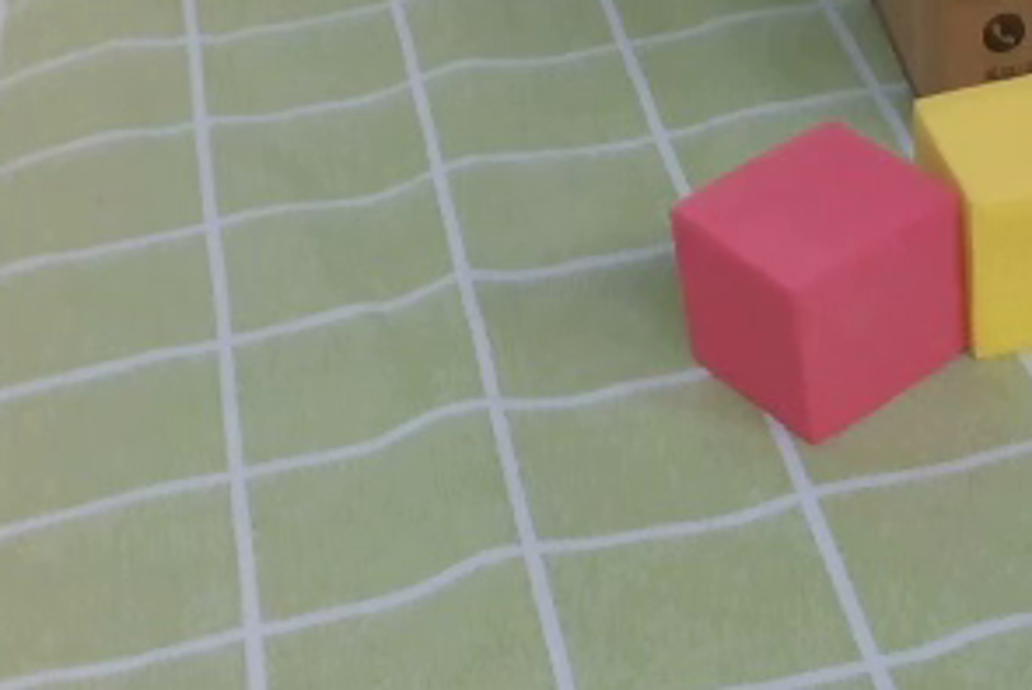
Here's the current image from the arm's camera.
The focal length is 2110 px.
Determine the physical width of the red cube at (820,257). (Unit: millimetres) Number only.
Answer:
58
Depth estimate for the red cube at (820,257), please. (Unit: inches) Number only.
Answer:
14.2
